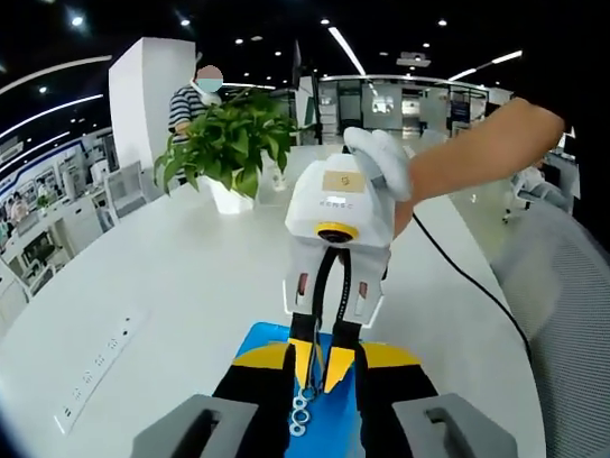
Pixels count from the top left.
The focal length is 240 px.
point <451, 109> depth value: 447.3 centimeters.
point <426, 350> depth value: 22.8 centimeters.
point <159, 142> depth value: 253.2 centimeters.
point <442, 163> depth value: 20.4 centimeters.
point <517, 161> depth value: 17.3 centimeters.
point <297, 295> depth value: 18.8 centimeters.
